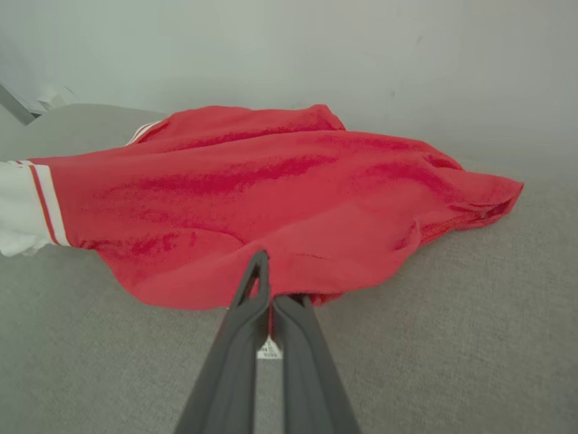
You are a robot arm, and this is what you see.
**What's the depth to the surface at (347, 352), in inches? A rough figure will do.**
Estimated at 8 inches.

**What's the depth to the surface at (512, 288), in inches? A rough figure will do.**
Estimated at 8 inches.

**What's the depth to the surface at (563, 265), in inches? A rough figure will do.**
Estimated at 8 inches.

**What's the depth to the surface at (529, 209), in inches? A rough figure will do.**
Estimated at 10 inches.

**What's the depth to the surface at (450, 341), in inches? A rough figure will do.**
Estimated at 8 inches.

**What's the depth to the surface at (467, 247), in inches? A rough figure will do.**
Estimated at 9 inches.

